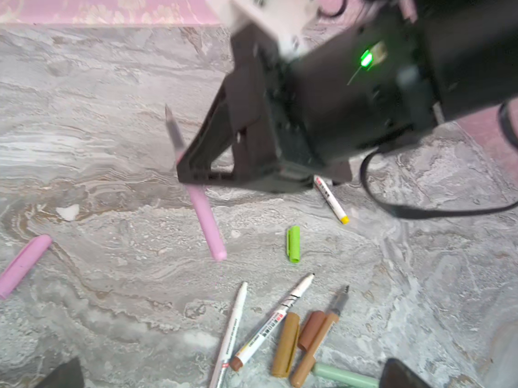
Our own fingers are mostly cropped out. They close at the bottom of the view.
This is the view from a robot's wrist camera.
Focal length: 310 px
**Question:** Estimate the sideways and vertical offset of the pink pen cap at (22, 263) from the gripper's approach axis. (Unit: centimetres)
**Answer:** 17.9cm left, then 7.9cm down

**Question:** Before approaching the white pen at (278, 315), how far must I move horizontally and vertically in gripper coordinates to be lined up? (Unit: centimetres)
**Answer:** 4.9cm right, then 14.3cm down

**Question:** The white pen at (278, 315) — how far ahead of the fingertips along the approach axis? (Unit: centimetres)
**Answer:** 16.3cm

